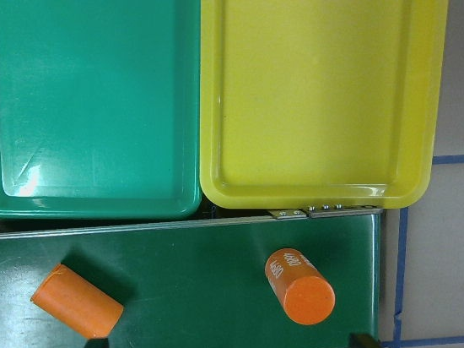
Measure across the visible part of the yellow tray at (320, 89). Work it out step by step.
Physical size ≈ 26.3 cm
Edge pixels: (201, 104), (437, 104)
Size in the image = 437 − 201 = 236 px
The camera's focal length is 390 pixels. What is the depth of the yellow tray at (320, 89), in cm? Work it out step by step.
Depth = focal length × physical size ÷ size in the image = 390 × 26.3 ÷ 236 = 43.5 cm
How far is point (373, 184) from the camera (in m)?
0.48
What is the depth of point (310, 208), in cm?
41.7
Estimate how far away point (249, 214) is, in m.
0.48
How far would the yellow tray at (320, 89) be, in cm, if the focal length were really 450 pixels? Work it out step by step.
Depth = focal length × physical size ÷ size in the image = 450 × 26.3 ÷ 236 = 50.1 cm
